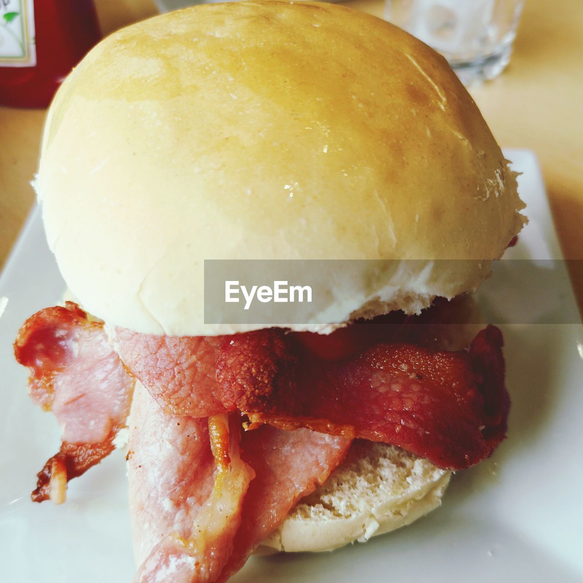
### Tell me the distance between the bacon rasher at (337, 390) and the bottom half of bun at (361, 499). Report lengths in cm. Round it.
3

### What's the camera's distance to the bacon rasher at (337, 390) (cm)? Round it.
20

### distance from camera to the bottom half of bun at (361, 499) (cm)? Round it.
20

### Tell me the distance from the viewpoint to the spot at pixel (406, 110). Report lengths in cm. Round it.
18

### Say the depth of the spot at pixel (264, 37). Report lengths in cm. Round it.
19

